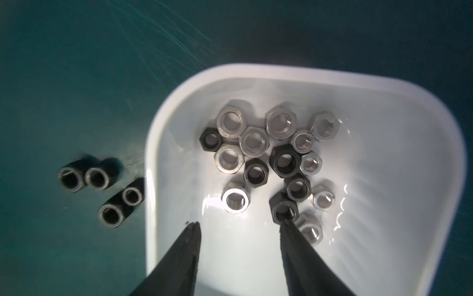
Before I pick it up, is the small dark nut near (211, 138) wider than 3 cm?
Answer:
No
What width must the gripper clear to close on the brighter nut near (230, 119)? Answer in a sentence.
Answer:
The span of the brighter nut near (230, 119) from edge to edge is 2.5 cm.
